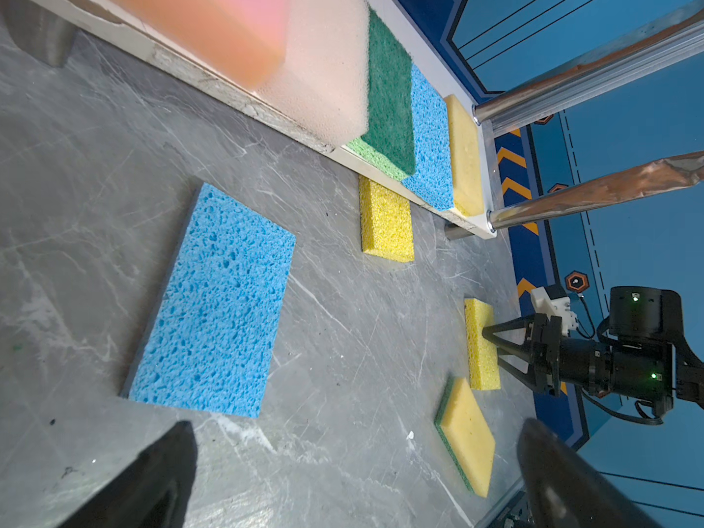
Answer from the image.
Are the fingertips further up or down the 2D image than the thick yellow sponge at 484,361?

Down

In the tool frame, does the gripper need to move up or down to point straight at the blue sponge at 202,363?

Down

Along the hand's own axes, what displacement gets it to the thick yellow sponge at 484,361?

0.189 metres right / 0.265 metres down / 0.302 metres forward

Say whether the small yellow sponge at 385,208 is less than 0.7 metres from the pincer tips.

Yes

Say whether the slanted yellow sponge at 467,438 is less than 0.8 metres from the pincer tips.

Yes

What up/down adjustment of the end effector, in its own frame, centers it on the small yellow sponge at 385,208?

0.034 metres down

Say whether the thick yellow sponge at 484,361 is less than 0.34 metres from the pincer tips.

No

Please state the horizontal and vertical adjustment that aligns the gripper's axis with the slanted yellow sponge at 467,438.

0.132 metres right / 0.274 metres down

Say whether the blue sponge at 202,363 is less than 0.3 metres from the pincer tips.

Yes

